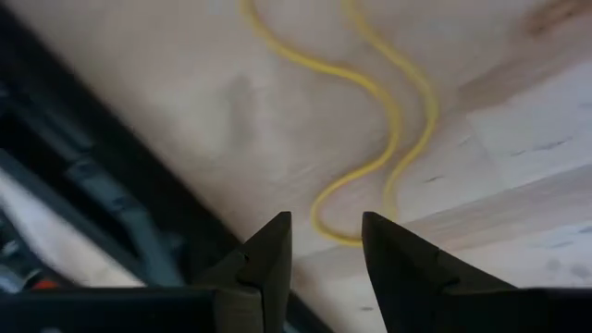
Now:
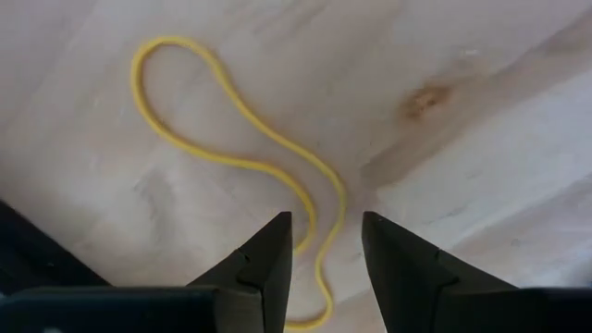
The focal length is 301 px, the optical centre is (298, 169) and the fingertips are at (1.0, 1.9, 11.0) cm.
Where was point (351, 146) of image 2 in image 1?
[456, 61]
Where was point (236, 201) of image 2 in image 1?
[316, 108]
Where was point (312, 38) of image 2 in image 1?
out of view
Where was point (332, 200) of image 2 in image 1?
[420, 119]
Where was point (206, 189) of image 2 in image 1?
[289, 95]
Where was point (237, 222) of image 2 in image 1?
[311, 129]
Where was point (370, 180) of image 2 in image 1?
[466, 101]
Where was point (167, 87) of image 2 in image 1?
out of view
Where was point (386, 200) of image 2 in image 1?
[477, 124]
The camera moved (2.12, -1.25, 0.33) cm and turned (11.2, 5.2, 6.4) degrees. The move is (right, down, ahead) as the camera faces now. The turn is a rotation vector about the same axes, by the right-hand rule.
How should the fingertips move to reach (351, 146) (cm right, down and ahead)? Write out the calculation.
Match in image 1: (456, 61)
Lens distortion: small
With the camera's turn undone = (456, 61) rotated by (-11.2, -5.2, -6.4) degrees = (407, 113)
Shift in x = 407 - 351 = 56 px
Pixels from centre = 407 - 298 = 109 px
Depth = (focal length × move right - pixels from centre × move ahead) / shift = (301 × 2.12 - 109 × 0.33) / 56 = (638.12 - 35.97) / 56 = 602.15 / 56 = 10.8 cm
Right of the camera = (x - centre x) × depth / focal length = (351 - 298) × 10.8 / 301 = 1.9 cm
Down from the camera = (y - centre y) × depth / focal length = (146 - 169) × 10.8 / 301 = -0.8 cm
From the fingertips = (right, down, depth) - fingertips = (1.9, -0.8, 10.8) - (1.0, 1.9, 11.0) = (0.9, -2.7, -0.2) cm
Is that point where the fingertips would close? no
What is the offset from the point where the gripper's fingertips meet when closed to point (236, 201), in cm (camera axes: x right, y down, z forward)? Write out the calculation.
Match in image 1: (316, 108)
Lens distortion: small
With the camera's turn undone = (316, 108) rotated by (-11.2, -5.2, -6.4) degrees = (285, 168)
Shift in x = 285 - 236 = 49 px
Pixels from centre = 285 - 298 = -13 px
Depth = (focal length × move right - pixels from centre × move ahead) / shift = (301 × 2.12 - (-13) × 0.33) / 49 = (638.12 - (-4.29)) / 49 = 642.41 / 49 = 13.1 cm
Right of the camera = (x - centre x) × depth / focal length = (236 - 298) × 13.1 / 301 = -2.7 cm
Down from the camera = (y - centre y) × depth / focal length = (201 - 169) × 13.1 / 301 = 1.4 cm
From the fingertips = (right, down, depth) - fingertips = (-2.7, 1.4, 13.1) - (1.0, 1.9, 11.0) = (-3.7, -0.5, 2.1) cm
Is that point where the fingertips would close? no
